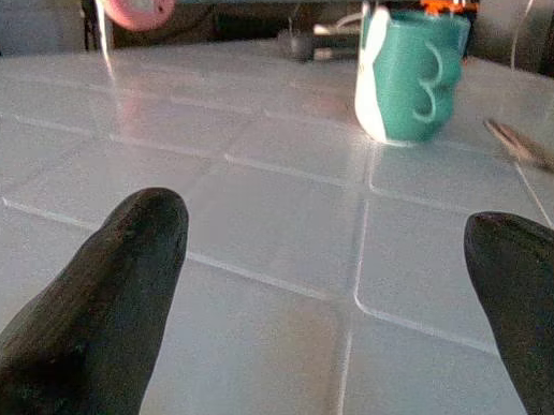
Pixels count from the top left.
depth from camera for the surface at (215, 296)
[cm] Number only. 18.9
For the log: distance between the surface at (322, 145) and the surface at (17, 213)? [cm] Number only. 20.8
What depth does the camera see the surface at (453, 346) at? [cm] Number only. 16.5
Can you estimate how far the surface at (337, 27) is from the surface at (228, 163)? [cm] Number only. 49.8
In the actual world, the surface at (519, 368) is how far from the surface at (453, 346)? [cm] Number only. 9.3
